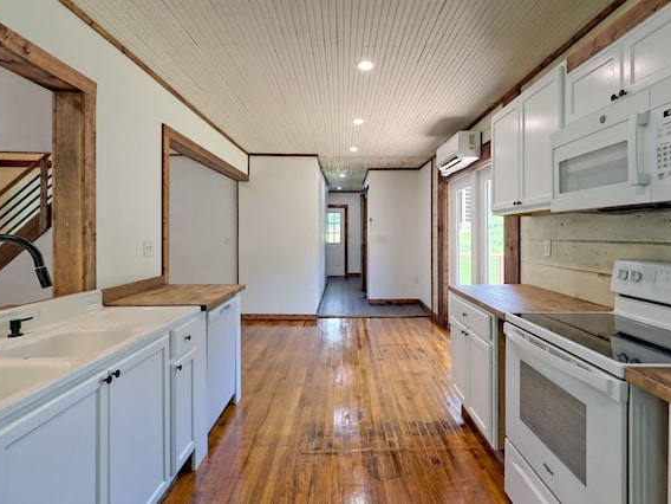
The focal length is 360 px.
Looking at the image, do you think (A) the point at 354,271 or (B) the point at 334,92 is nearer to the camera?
(B) the point at 334,92

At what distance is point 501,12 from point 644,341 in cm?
181

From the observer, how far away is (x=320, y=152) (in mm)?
5359

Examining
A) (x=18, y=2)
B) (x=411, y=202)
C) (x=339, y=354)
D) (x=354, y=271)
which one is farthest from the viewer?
(x=354, y=271)

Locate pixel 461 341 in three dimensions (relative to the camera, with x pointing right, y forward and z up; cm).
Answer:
(85, 247, -61)

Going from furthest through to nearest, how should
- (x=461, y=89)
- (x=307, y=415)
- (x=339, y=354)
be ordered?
(x=339, y=354) > (x=461, y=89) > (x=307, y=415)

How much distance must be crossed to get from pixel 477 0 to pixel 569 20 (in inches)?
26.0

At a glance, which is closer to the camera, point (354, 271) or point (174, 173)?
point (174, 173)

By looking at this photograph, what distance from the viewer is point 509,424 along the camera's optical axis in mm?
1779

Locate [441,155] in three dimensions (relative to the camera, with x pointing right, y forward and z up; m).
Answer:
(1.30, 4.49, 1.19)

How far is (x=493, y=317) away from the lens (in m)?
1.97

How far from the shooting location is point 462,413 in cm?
258

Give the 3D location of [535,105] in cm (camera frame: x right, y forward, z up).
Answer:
(119, 217, 87)

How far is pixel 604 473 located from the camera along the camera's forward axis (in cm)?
113

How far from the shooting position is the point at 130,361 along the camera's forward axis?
4.47ft

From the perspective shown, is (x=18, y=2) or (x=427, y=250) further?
(x=427, y=250)

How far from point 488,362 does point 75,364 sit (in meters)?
1.92

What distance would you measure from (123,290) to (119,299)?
8 cm

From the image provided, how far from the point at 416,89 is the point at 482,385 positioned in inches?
92.9

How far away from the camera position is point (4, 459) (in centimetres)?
82

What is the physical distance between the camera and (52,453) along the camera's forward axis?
0.97 meters

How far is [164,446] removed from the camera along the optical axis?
1.64 m

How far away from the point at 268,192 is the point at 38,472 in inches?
187
